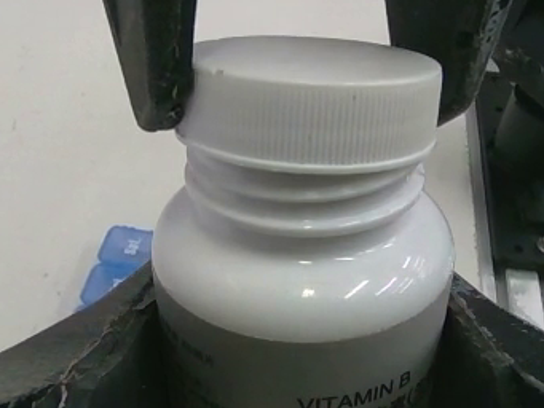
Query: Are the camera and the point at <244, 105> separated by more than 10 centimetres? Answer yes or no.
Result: No
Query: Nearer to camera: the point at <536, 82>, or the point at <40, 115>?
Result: point at <536, 82>
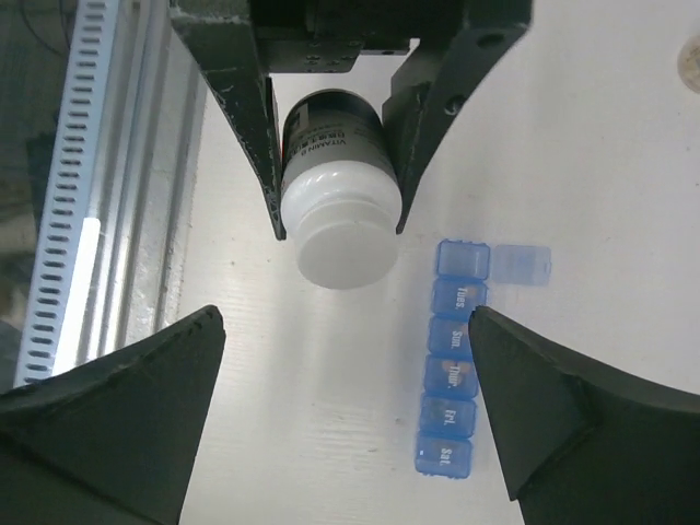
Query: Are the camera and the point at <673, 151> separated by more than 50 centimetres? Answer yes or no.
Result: No
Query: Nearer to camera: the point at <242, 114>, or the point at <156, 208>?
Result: point at <242, 114>
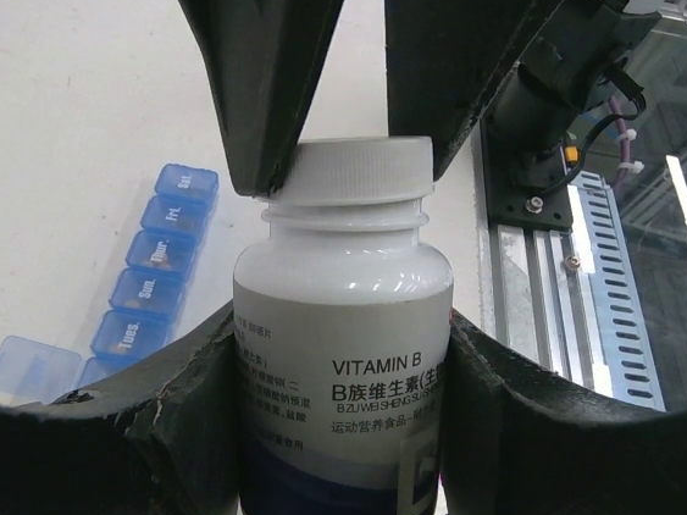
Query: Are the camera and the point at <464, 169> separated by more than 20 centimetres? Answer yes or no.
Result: Yes
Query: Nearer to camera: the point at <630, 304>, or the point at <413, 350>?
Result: point at <413, 350>
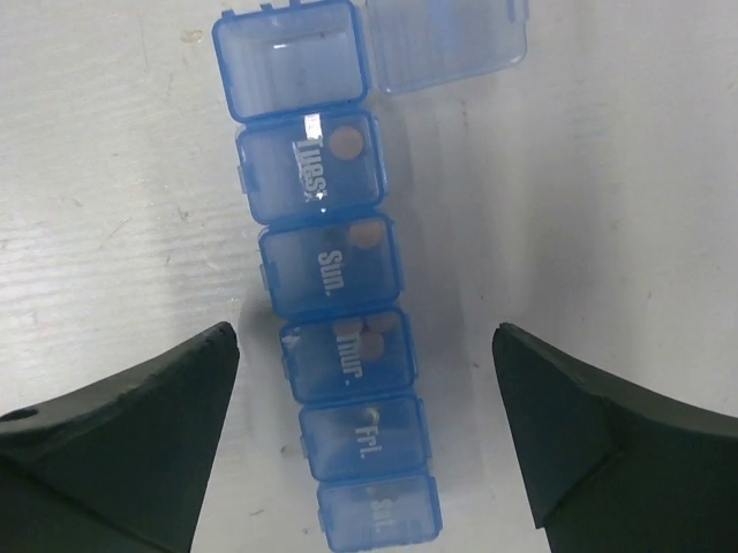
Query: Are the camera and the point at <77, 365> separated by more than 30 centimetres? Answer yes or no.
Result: No
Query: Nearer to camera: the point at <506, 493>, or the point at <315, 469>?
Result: point at <315, 469>
